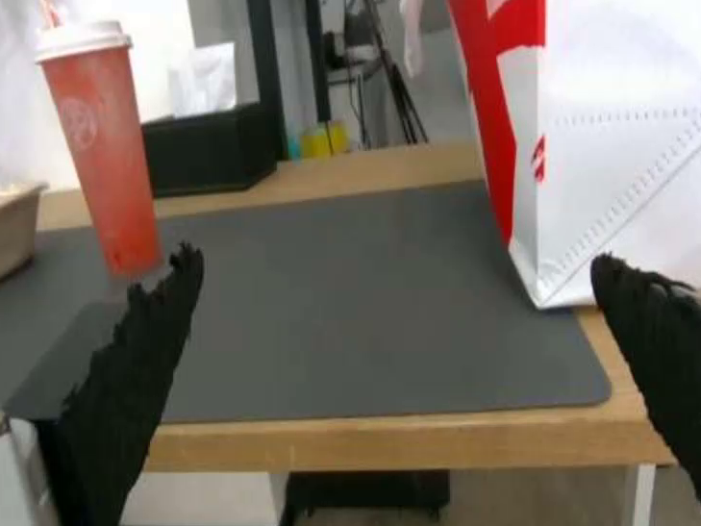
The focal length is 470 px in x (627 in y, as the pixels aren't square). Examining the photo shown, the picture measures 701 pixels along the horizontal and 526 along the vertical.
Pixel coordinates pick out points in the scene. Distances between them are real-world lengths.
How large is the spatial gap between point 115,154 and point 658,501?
4.542 ft

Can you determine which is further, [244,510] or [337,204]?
[244,510]

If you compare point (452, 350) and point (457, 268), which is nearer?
point (452, 350)

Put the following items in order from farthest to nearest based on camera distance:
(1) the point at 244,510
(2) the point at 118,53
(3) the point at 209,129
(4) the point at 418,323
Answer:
(1) the point at 244,510
(3) the point at 209,129
(2) the point at 118,53
(4) the point at 418,323

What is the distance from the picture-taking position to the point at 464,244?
1.456 ft

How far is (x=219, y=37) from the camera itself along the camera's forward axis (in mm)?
1002

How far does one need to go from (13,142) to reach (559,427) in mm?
1181

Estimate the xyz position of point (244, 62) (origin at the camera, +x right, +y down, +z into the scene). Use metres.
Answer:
(-0.249, -0.356, 1.107)

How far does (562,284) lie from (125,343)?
0.952 ft

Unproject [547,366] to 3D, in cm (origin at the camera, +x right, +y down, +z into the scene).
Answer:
(12.0, 4.7, 28.0)

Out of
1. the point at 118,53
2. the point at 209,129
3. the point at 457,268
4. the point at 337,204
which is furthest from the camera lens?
the point at 209,129

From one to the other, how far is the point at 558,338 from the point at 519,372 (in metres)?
0.043

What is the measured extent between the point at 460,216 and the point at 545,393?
0.858 feet

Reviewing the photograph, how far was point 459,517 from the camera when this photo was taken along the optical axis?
1243 millimetres

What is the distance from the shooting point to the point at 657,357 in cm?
9.8

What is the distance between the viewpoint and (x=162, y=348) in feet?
0.328

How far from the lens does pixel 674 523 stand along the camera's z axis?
114.4 centimetres

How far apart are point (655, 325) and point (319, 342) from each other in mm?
259

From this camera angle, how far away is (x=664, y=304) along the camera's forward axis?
3.70 inches

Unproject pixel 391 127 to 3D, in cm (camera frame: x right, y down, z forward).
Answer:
(28.3, -69.3, 318.4)

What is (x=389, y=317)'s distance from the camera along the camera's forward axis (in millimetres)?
353

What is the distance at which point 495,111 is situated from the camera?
1.079 ft

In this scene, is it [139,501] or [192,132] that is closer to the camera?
[192,132]
